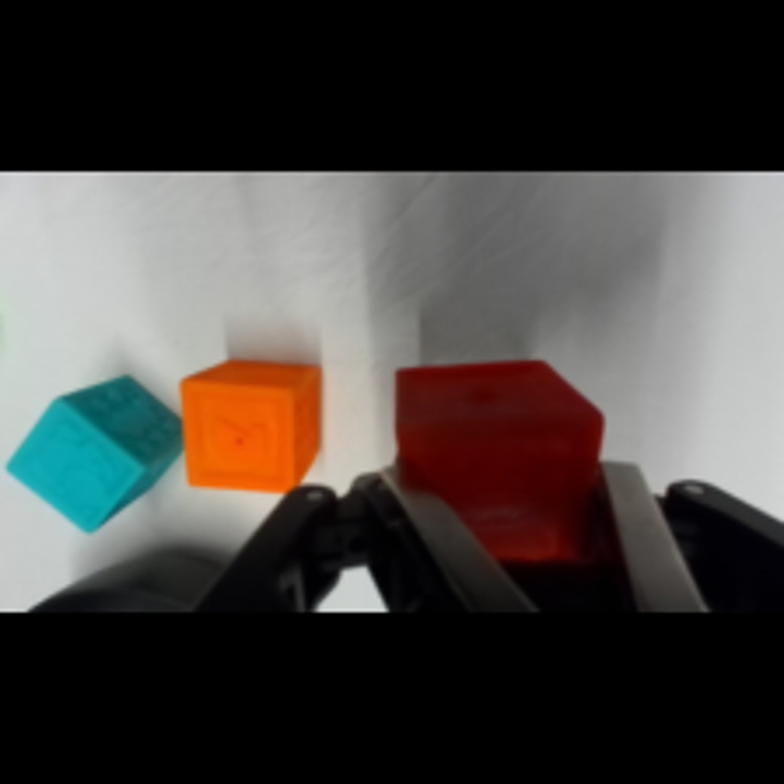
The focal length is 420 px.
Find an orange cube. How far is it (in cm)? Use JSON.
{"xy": [250, 425], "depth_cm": 20.2}
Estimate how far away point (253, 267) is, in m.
0.230
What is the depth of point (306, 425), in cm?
21.8
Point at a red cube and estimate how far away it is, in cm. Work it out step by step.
Location: (509, 446)
Edge pixels: (400, 462), (596, 462)
Span in pixels = 596 − 400 = 196 px
Physical span ≈ 5.1 cm
Distance = focal length × physical span ÷ span in pixels = 420 × 5.1 ÷ 196 = 10.9 cm
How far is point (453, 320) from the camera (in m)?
0.227
